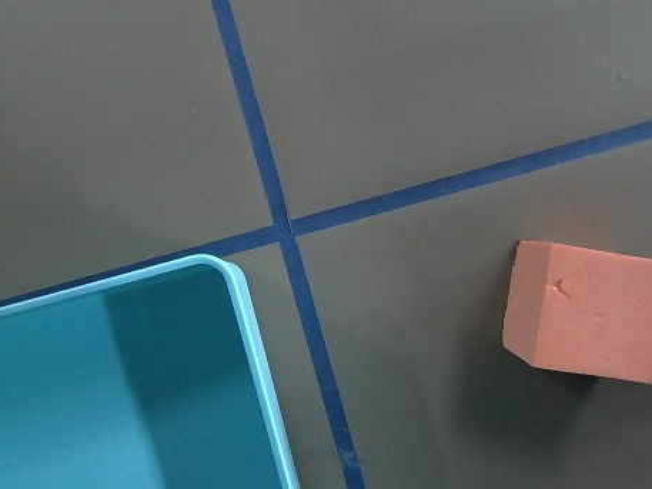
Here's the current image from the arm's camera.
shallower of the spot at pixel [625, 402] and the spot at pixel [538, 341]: The spot at pixel [538, 341].
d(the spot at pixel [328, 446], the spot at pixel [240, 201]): 14.8 cm.
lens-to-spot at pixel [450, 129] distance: 37.2 cm.
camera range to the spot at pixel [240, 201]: 37.1 cm.
